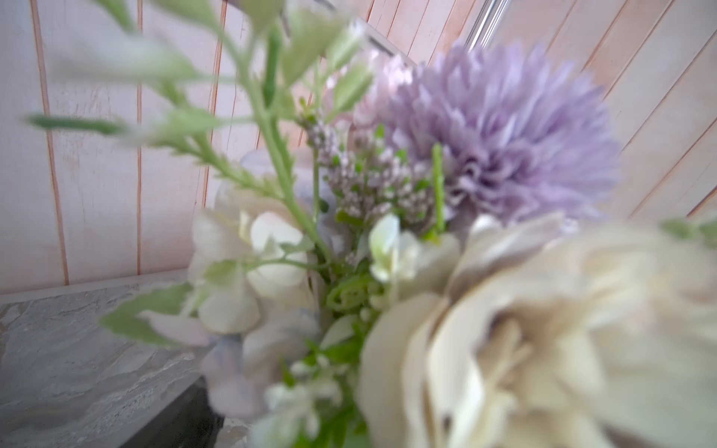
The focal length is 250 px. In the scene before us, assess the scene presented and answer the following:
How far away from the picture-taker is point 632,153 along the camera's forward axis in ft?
1.40

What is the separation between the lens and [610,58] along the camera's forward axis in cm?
43.7

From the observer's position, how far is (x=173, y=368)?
0.27 meters

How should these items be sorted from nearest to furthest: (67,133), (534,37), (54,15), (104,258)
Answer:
(54,15), (67,133), (104,258), (534,37)

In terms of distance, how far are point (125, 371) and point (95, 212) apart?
181mm

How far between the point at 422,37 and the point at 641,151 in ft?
1.38

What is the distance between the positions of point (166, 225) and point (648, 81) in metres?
0.79

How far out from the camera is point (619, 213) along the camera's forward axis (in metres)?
0.44

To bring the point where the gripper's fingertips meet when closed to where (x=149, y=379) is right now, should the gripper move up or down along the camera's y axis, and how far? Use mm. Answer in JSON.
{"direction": "down", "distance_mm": 87}

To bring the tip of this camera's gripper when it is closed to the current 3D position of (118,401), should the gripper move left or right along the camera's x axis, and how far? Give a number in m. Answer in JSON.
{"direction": "left", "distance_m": 0.211}

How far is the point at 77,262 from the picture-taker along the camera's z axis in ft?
1.02

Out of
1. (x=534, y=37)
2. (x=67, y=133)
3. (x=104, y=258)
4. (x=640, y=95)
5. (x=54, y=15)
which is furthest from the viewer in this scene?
(x=534, y=37)

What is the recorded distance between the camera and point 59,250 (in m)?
0.30

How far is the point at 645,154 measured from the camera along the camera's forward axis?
41.6 centimetres

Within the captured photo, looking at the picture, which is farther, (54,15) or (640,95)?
(640,95)

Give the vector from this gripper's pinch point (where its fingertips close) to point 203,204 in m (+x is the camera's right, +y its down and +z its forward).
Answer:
(-0.223, -0.089, 0.285)

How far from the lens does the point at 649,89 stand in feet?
1.34

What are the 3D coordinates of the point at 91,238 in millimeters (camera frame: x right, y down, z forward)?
(-322, 8, 310)

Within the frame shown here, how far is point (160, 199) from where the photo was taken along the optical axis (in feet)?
1.11

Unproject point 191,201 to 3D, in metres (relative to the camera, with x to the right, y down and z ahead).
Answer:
(-0.233, -0.040, 0.367)

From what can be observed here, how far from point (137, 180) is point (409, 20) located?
1.618 ft

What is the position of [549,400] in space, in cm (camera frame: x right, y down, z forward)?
(3.2, 2.6, 4.1)

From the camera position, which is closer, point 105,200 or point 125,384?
point 125,384

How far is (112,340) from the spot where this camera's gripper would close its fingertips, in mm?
310

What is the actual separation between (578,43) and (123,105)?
720 millimetres

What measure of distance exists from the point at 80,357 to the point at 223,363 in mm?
296
